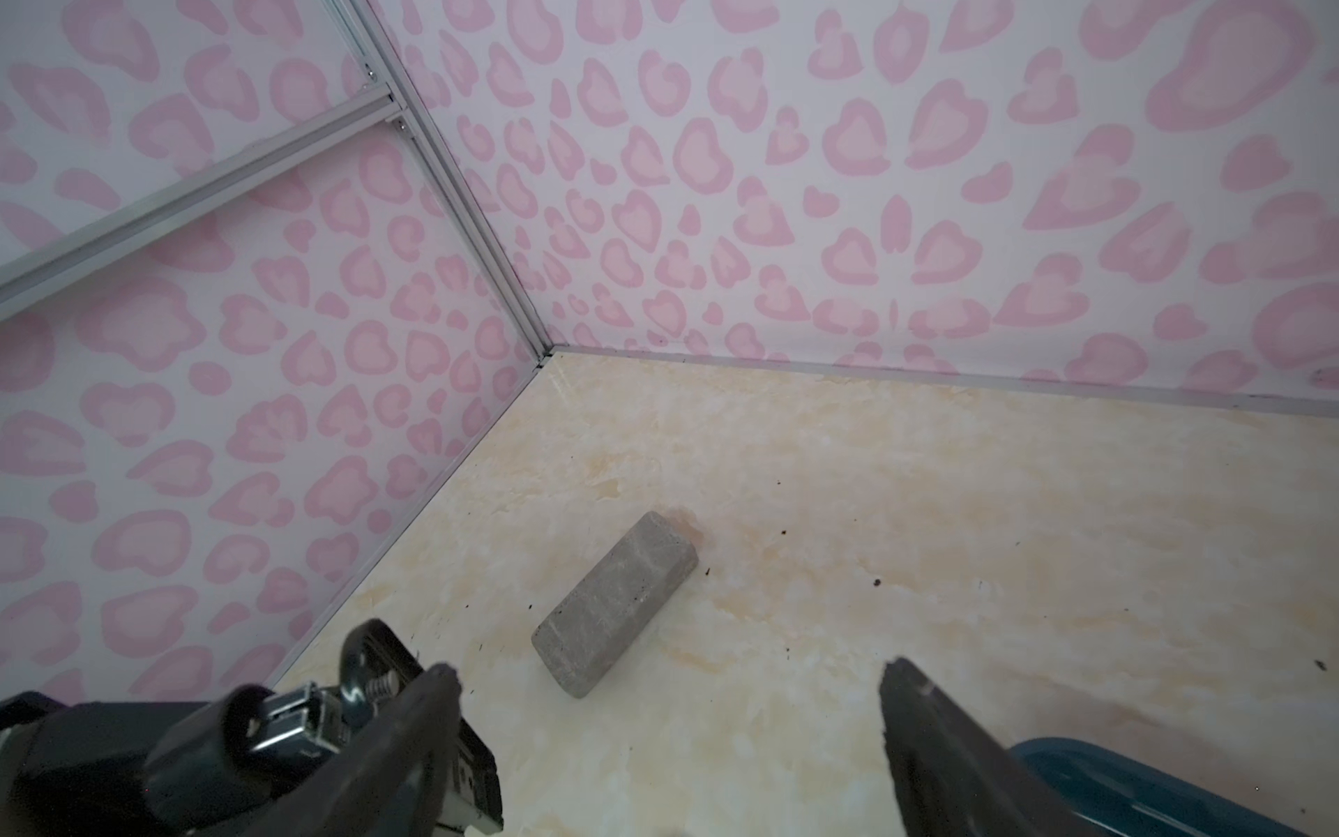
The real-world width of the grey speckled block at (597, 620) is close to 3 in.
